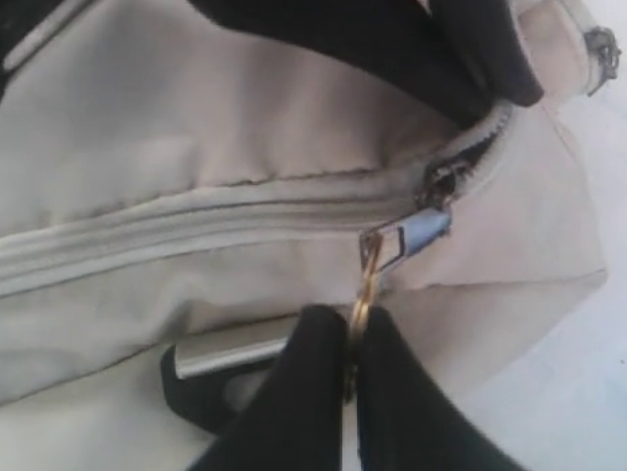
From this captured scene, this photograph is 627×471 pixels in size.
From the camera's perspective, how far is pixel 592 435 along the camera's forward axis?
1.310 ft

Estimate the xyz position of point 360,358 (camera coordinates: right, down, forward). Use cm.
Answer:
(0.7, 1.9, 10.2)

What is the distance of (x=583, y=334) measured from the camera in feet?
1.303

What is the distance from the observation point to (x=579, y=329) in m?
0.396

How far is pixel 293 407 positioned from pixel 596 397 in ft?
1.195

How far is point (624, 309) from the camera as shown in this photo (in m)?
0.403

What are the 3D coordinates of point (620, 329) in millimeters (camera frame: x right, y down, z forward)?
(186, 56, 402)

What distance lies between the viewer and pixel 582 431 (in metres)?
0.398

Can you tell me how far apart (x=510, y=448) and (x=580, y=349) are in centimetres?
7.1

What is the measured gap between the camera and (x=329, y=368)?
97mm

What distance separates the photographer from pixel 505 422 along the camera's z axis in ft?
1.271

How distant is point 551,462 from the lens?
1.292ft

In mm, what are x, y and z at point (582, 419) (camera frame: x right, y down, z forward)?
(158, 108, 398)

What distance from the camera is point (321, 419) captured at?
3.32 inches
